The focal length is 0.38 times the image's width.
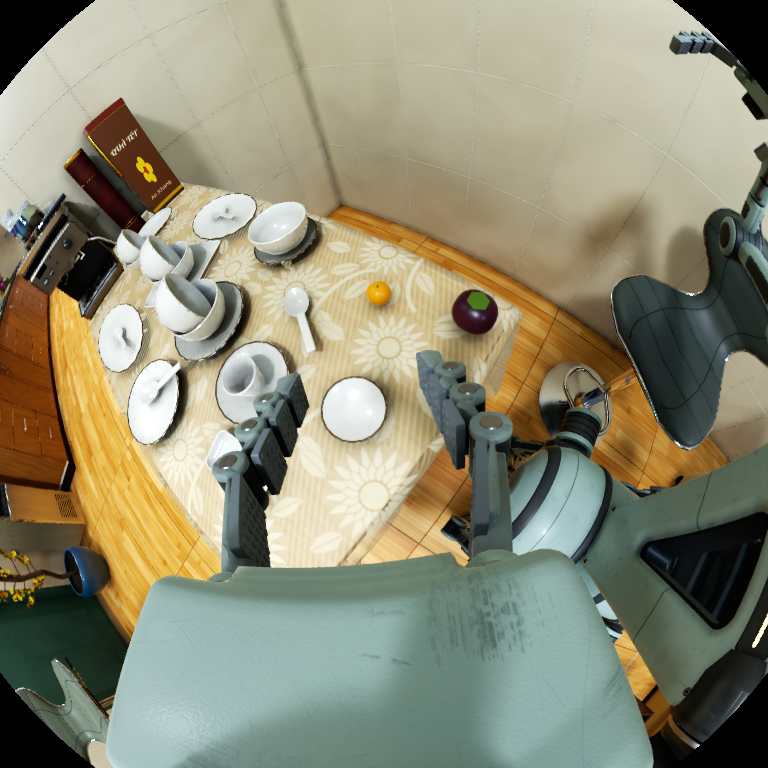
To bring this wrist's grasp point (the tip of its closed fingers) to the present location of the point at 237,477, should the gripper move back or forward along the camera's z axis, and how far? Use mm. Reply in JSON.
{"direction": "back", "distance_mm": 64}

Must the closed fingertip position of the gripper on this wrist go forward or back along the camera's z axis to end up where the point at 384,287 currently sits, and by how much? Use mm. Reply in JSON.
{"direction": "forward", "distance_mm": 216}

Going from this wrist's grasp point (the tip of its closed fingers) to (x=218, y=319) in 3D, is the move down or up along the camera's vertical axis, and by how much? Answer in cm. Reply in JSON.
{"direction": "up", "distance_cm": 10.2}

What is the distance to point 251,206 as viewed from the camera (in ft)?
1.63

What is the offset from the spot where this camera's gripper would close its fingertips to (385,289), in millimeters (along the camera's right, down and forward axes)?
(14, -129, 216)

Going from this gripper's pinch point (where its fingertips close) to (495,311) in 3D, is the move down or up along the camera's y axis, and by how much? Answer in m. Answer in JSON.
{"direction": "up", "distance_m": 0.093}

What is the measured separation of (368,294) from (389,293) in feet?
0.09

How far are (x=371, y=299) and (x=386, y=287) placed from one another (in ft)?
0.08

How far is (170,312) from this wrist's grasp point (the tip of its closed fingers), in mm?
334

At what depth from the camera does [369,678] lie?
23 mm

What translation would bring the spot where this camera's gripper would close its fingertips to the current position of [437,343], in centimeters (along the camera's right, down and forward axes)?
(8.1, -5.7, 21.7)

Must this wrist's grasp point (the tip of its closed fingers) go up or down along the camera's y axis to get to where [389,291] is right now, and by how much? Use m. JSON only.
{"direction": "up", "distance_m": 0.127}

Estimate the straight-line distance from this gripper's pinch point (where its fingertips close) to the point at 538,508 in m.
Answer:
0.40

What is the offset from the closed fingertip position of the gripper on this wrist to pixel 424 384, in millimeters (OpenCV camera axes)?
(33, -5, -4)

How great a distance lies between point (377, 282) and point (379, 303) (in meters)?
0.03

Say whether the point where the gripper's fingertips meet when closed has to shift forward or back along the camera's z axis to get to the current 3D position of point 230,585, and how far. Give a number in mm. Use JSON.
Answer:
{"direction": "back", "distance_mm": 110}

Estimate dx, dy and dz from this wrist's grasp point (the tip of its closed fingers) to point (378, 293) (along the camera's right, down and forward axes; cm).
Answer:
(0.5, -12.3, 21.5)

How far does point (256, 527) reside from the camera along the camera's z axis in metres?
0.08

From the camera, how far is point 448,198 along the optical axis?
1039mm

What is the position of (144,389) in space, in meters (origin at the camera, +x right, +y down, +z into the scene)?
(-0.421, 0.010, 0.387)
